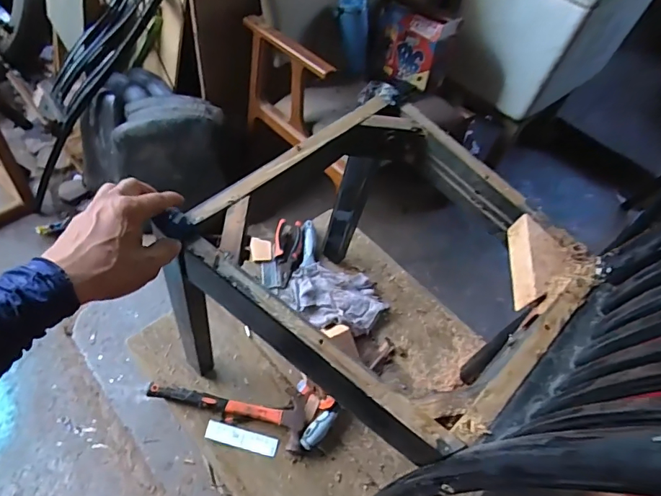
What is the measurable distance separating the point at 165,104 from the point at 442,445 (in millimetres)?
1507

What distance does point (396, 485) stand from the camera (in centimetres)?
54.9

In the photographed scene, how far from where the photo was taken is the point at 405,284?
1.024m

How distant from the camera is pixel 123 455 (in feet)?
4.079

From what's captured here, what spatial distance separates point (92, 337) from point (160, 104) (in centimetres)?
82.6

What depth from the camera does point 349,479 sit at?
2.551 ft

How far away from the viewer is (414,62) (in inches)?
59.84

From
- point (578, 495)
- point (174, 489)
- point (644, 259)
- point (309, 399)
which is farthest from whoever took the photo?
point (174, 489)

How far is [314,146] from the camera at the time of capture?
1.951ft

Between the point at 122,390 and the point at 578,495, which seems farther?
the point at 122,390

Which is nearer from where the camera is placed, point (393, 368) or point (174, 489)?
point (393, 368)

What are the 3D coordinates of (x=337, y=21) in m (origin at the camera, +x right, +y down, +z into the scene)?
(0.021, -0.718, 1.470)

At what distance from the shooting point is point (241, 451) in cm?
76.0

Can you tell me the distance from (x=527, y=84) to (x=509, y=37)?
0.536 feet

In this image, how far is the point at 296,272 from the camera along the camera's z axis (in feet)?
3.167

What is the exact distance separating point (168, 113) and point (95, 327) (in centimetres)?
73.8

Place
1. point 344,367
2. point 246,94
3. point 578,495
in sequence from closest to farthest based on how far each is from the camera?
point 344,367
point 578,495
point 246,94

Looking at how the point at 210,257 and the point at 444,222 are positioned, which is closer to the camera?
the point at 210,257

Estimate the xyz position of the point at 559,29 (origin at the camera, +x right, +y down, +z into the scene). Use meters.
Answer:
(0.666, -0.641, 1.426)

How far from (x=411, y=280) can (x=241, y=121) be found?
925mm

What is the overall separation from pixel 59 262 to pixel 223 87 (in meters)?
1.322

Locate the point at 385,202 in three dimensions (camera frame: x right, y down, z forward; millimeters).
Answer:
(206, -172, 1794)

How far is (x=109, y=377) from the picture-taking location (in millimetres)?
1281
